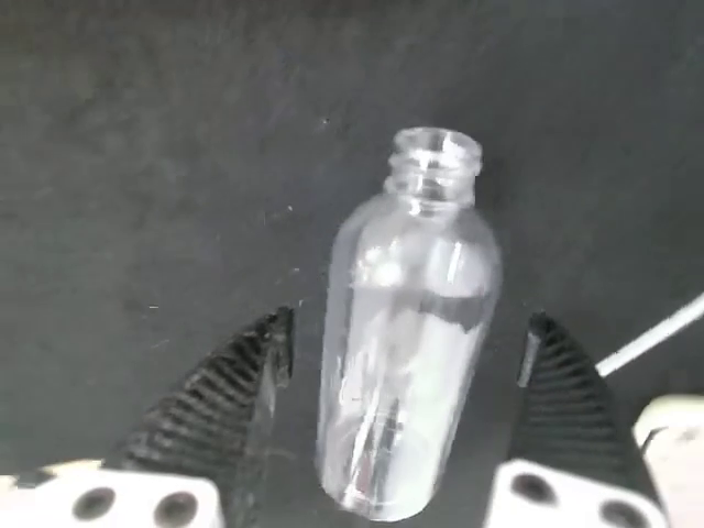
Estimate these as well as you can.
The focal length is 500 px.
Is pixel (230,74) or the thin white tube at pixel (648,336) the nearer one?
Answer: Closer: pixel (230,74)
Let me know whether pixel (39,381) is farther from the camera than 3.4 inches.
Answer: Yes
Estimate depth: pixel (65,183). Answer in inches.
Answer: I'd estimate 5.6 inches.
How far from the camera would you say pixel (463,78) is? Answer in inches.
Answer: It's 4.7 inches away.
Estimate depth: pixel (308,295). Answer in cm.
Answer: The depth is 15.4 centimetres.
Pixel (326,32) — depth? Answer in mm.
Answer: It's 117 millimetres away.
